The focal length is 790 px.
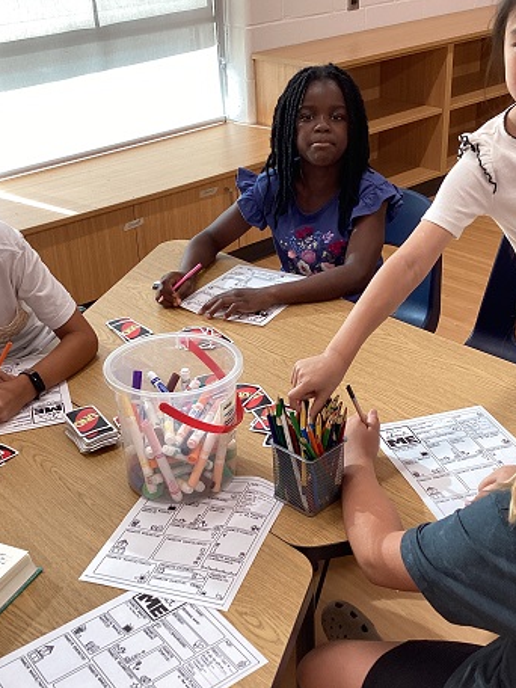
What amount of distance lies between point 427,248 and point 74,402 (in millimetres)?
712

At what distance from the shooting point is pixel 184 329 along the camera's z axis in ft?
5.62

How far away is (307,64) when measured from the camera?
3613 mm

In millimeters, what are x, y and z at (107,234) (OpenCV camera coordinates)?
(-582, -423, 3089)

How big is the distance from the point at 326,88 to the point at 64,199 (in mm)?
1346

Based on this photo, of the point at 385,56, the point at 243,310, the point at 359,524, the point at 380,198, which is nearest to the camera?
the point at 359,524

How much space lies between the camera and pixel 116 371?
4.04 feet

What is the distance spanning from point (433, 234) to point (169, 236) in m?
1.97

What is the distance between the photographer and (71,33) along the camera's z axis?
11.1ft

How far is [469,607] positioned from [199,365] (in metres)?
0.60

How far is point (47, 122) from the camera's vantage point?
3.47 meters

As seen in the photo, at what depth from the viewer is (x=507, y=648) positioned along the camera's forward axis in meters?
1.06

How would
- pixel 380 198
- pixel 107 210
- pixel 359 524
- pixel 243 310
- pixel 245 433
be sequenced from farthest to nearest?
pixel 107 210 > pixel 380 198 > pixel 243 310 > pixel 245 433 > pixel 359 524

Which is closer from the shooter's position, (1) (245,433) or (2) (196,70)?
(1) (245,433)

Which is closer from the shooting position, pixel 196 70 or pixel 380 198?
pixel 380 198

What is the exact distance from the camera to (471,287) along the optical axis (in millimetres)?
3592

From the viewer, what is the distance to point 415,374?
4.88ft

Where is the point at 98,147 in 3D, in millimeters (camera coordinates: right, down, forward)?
(-731, -903, 3680)

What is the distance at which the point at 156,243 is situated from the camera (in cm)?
326

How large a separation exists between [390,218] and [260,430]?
1.05 m

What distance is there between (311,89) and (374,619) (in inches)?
54.6

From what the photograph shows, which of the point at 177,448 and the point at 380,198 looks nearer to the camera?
the point at 177,448

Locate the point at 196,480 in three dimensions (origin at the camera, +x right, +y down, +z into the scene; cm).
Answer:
(-9, 20, 116)
